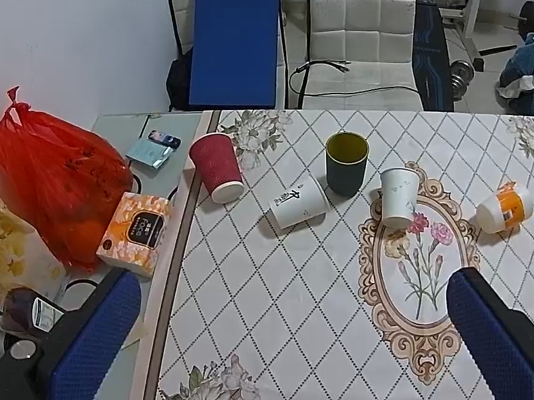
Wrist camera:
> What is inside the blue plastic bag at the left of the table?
The plastic bag there is red, not blue.
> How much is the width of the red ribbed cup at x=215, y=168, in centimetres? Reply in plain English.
It's about 7.2 cm across.
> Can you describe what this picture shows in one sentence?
Several paper cups, some upright and some lying on their sides, are spread over a table with a floral, diamond-patterned cover, with bags and small packages to the left and pale chairs behind.
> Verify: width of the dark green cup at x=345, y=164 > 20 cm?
nope
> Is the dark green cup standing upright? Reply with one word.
Yes
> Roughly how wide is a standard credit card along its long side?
A standard credit card is about 85.6 mm along its long side.
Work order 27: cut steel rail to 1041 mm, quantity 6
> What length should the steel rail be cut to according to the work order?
The steel rail should be cut to 1041 mm.
